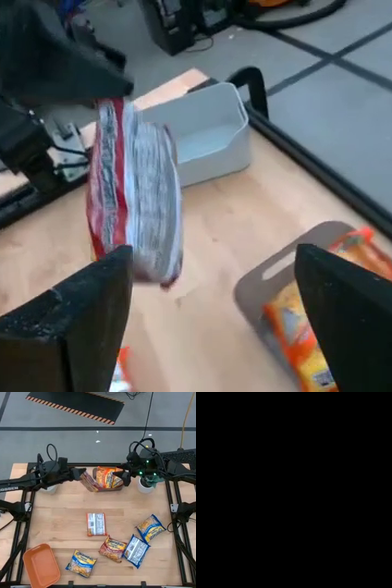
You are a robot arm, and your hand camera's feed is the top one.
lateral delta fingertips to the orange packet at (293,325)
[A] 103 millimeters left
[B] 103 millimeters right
[B]
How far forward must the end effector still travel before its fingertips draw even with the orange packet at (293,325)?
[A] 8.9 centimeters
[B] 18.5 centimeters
[B]
